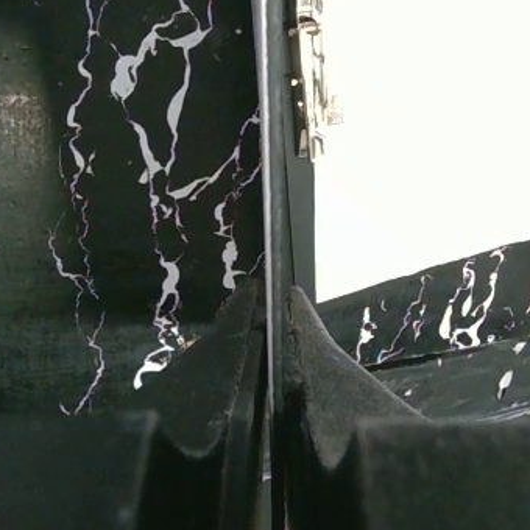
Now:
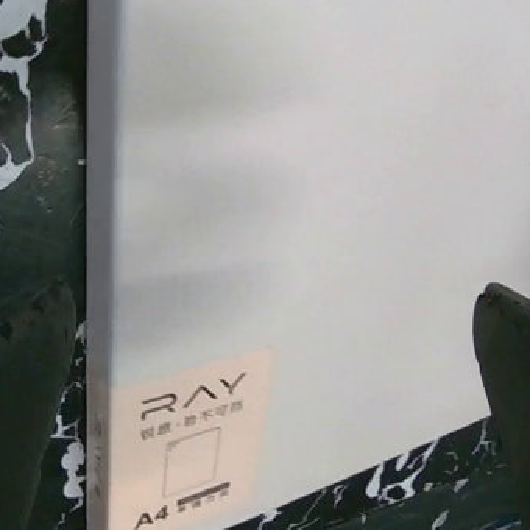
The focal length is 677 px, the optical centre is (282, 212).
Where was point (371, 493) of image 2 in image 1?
[444, 334]
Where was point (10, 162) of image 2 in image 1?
[199, 29]
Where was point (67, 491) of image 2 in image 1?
[225, 282]
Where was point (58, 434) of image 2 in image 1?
[220, 232]
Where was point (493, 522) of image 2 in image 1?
out of view
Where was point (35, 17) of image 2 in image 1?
out of view
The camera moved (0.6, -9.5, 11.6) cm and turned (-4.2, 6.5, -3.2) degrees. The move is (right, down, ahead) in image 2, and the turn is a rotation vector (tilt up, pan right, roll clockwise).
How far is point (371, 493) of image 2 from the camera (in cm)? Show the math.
Same point in image 1: (444, 334)
Lens distortion: small
With the camera's turn undone = (444, 334) rotated by (4.2, -6.5, 3.2) degrees = (358, 288)
Shift in y = 288 − 493 = -205 px
Pixels from centre = 288 − 212 = 76 px
Depth = (focal length × move down − pixels from centre × move ahead) / shift = (677 × (-9.5) − 76 × 11.6) / (-205) = (-6431.5 − 881.6) / (-205) = -7313.1 / (-205) = 35.7 cm
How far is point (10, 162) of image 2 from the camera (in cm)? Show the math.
Same point in image 1: (199, 29)
Lens distortion: small
With the camera's turn undone = (199, 29) rotated by (4.2, -6.5, 3.2) degrees = (129, -37)
Shift in y = -37 − 162 = -199 px
Pixels from centre = -37 − 212 = -249 px
Depth = (focal length × move down − pixels from centre × move ahead) / shift = (677 × (-9.5) − (-249) × 11.6) / (-199) = (-6431.5 − (-2888.4)) / (-199) = -3543.1 / (-199) = 17.8 cm
